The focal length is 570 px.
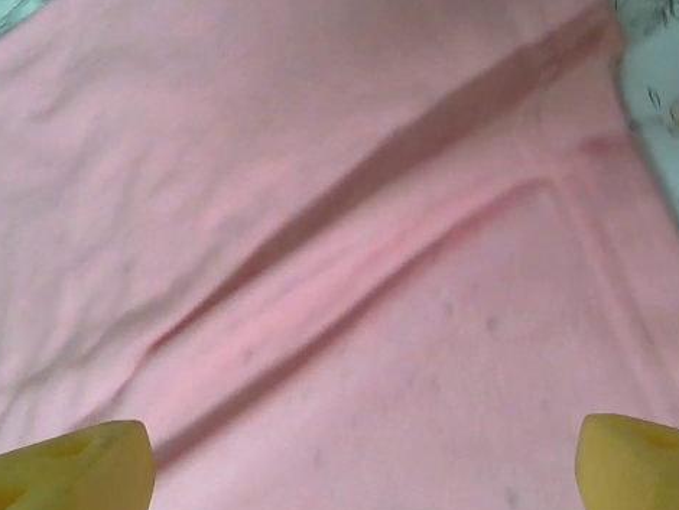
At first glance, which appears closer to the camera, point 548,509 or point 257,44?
point 548,509

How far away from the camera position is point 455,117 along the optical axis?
0.542 ft

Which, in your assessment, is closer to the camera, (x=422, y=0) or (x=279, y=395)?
(x=422, y=0)

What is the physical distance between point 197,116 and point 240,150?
0.03m

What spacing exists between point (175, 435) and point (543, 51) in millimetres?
194

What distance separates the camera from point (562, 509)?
0.526 ft

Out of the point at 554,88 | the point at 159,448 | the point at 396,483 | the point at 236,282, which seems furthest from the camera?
the point at 159,448

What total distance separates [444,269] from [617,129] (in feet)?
0.20

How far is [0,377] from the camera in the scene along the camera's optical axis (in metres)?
0.28

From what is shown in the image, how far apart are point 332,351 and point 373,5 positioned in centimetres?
11.3

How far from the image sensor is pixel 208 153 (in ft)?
0.69

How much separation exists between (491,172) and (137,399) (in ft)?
0.56

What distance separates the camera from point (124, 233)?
9.23 inches

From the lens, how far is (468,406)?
171 millimetres

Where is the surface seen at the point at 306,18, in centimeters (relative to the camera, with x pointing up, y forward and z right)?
(8.0, 18.6, -1.1)

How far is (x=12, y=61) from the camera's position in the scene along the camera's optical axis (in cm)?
26.2

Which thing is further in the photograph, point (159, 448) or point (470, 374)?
point (159, 448)

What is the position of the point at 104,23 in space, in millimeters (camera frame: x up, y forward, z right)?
(96, 231, -97)

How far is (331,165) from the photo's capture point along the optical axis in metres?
0.19

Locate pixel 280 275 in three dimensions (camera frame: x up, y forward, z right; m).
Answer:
(-0.007, 0.199, -0.020)

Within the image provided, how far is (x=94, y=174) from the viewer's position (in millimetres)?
241

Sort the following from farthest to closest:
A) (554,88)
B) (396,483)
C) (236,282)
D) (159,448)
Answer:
1. (159,448)
2. (236,282)
3. (396,483)
4. (554,88)
